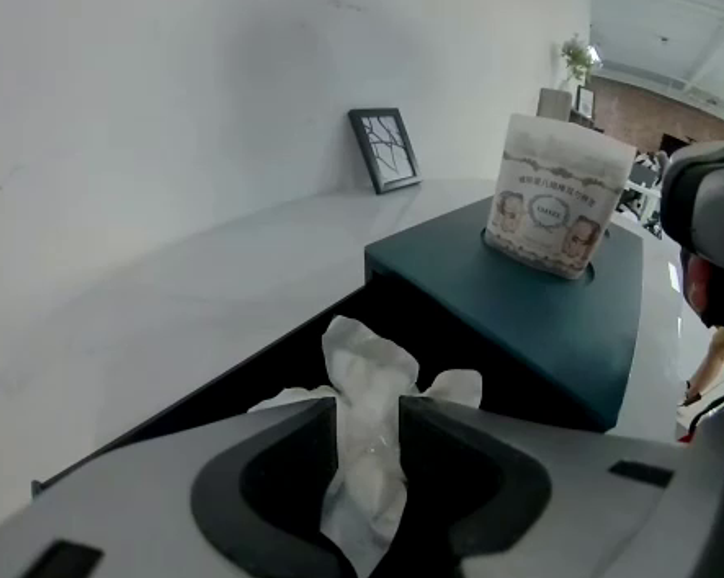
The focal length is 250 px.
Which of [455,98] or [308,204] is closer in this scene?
[308,204]

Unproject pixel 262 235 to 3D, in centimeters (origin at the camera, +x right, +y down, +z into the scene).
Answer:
(-12.9, -6.8, 30.3)

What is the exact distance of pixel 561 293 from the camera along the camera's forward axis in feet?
0.378

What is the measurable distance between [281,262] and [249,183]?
173 millimetres

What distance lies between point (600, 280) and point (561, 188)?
0.072 m

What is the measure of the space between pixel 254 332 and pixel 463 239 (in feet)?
0.554

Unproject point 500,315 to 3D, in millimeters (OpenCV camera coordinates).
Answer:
(65, 13, 107)

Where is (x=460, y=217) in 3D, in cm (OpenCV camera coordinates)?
(7.4, -5.4, 17.5)

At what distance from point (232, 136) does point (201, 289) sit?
0.219 m

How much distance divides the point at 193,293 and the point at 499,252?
271 mm

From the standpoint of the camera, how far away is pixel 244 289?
8.88 inches

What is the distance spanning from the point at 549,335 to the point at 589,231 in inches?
2.49

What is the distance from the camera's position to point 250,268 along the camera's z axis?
251 mm

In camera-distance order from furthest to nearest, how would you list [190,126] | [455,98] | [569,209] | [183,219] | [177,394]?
[455,98] > [183,219] > [190,126] > [177,394] > [569,209]

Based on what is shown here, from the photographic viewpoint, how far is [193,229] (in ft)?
1.041

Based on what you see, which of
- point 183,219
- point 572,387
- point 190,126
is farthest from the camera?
point 183,219

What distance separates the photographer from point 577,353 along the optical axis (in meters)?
0.088

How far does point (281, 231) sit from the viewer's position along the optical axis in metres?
0.310

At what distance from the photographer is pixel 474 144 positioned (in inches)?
23.64

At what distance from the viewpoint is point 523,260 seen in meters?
0.134

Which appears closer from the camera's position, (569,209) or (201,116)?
(569,209)

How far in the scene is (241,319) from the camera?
196 mm

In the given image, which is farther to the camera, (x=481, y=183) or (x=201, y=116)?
(x=481, y=183)
